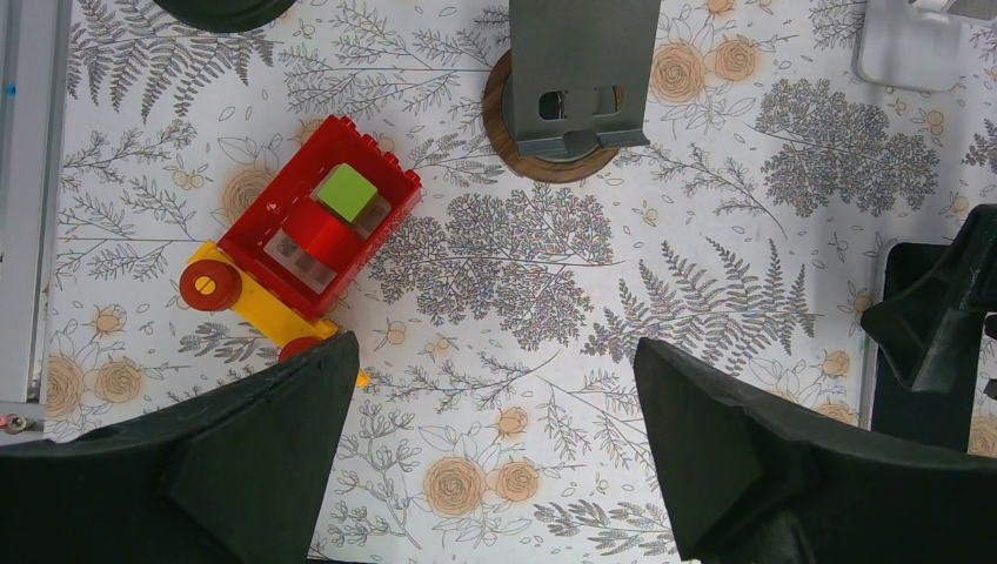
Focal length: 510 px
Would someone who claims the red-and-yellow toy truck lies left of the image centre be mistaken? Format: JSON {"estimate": "no"}
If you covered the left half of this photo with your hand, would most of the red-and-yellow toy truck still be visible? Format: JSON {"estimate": "no"}
